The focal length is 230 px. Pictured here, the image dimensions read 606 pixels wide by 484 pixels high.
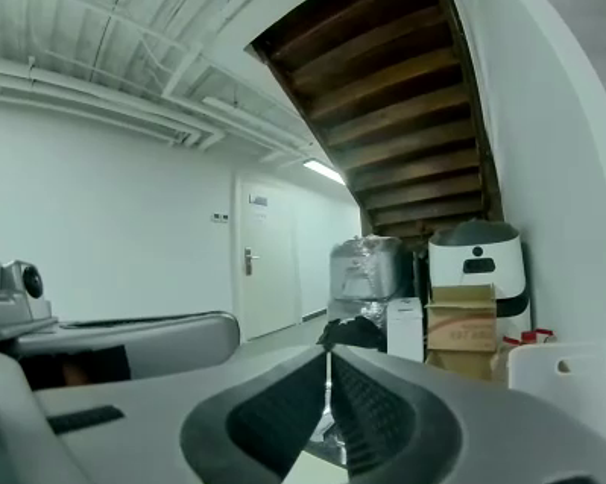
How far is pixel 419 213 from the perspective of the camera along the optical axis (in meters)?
2.169

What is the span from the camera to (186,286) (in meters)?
2.205

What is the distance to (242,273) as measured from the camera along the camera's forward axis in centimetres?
273.5

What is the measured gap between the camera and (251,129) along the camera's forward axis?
7.130ft

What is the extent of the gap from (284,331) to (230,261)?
1.212m

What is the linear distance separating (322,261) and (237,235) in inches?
67.18

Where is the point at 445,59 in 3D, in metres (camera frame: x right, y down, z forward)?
(0.858, -1.146, 1.023)

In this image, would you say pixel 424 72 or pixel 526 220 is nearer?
pixel 526 220

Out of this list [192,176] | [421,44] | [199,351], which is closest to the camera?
[199,351]

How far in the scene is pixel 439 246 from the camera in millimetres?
1139

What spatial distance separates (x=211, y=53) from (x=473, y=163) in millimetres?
2116

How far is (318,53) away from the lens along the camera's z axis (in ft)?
4.425

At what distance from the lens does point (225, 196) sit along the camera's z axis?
2656mm

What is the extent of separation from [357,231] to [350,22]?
4249mm

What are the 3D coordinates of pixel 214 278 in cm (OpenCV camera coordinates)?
(-96.7, 39.8, 246.4)

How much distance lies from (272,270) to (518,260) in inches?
106.47

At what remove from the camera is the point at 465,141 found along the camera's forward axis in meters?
1.442

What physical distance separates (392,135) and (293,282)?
94.90 inches

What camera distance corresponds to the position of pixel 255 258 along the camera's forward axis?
2.905 metres

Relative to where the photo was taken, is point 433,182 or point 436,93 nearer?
point 436,93

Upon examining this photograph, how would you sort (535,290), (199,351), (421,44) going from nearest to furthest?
1. (199,351)
2. (535,290)
3. (421,44)

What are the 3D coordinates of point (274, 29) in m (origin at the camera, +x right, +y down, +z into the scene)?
(-0.247, -1.482, 1.261)

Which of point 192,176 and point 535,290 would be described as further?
point 192,176
